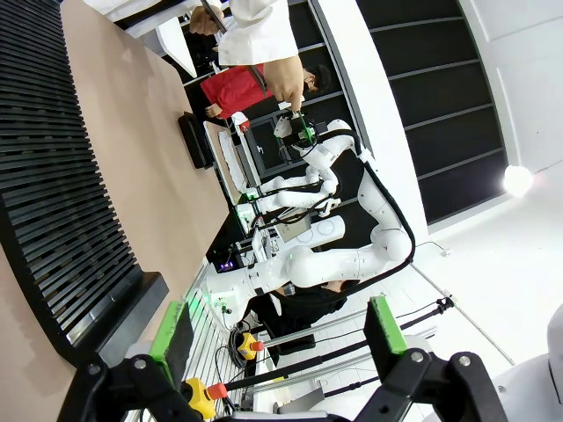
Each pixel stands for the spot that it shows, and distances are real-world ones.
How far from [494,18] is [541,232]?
352.7 cm

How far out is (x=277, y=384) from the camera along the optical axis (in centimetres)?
103.5

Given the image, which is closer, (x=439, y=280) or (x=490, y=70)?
(x=439, y=280)

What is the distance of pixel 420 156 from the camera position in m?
4.975

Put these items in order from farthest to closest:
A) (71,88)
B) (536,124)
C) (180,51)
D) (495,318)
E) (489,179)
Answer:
(489,179)
(536,124)
(495,318)
(180,51)
(71,88)

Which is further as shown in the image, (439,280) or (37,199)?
(439,280)

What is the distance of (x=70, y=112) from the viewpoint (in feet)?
1.010

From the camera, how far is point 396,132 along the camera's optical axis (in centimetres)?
470.7

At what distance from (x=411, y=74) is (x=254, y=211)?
4.005 m

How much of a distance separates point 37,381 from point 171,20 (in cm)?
157.6

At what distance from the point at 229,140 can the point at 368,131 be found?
2.653 meters

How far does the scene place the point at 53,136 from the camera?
268mm

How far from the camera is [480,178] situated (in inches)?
202.03

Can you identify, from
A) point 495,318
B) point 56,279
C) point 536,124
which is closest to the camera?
point 56,279

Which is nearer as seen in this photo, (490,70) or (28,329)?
(28,329)

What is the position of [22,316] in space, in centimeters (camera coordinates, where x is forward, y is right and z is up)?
(17.7, -19.7, -7.6)

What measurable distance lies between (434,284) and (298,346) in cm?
233.8

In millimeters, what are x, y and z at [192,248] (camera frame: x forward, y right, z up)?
(668, -192, -70)

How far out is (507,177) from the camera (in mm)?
2753

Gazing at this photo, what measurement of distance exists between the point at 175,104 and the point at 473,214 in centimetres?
580.2

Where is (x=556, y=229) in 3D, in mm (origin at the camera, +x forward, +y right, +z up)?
(3488, 4117, -212)

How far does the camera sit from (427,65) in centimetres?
455.0

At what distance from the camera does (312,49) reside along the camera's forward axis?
4486 millimetres
